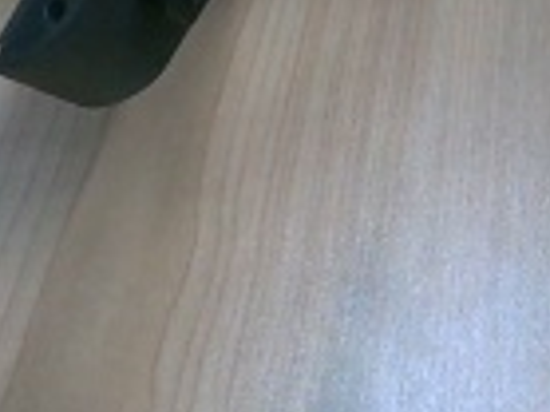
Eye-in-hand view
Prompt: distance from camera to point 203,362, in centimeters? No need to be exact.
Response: 14 centimeters

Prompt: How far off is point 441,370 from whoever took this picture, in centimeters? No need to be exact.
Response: 15 centimeters

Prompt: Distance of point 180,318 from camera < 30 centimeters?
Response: Yep

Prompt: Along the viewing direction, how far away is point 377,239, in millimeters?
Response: 155 millimeters

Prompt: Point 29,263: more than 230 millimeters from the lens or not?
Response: Nope

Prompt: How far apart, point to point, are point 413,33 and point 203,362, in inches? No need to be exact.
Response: 3 inches

